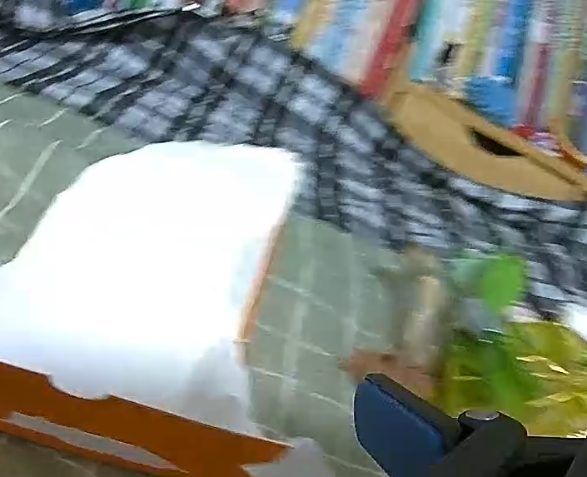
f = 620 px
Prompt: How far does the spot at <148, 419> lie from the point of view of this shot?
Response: 6.4 inches

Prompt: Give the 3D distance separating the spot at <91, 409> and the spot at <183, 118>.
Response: 14.5 inches

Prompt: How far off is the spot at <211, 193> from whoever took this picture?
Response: 9.6 inches

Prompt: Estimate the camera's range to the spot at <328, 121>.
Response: 25.1 inches

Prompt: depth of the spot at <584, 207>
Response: 26.2 inches

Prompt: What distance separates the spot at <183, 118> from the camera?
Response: 19.6 inches

